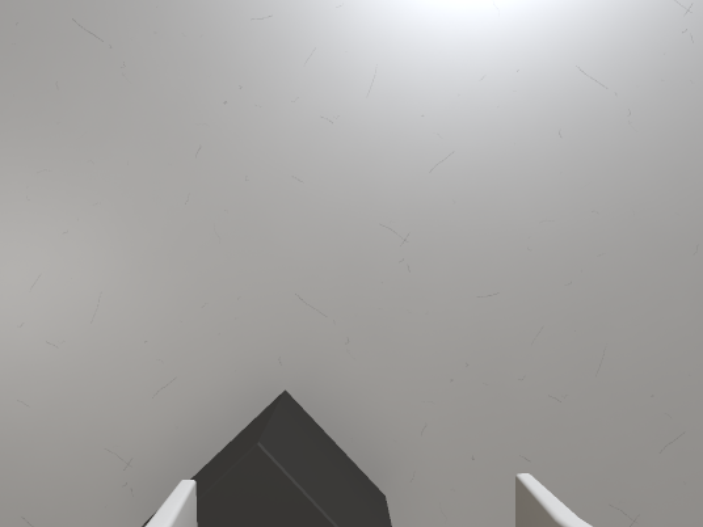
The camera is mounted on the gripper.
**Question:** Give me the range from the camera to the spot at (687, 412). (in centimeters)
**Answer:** 29.7 centimeters.

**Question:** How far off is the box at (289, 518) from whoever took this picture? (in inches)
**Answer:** 7.6 inches.

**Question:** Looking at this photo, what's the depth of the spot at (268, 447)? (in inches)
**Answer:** 7.8 inches.

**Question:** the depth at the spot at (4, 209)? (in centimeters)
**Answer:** 29.3 centimeters.

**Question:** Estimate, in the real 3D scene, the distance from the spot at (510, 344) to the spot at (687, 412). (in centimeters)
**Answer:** 10.4 centimeters.

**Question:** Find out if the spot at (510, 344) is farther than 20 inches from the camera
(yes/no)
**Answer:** No.

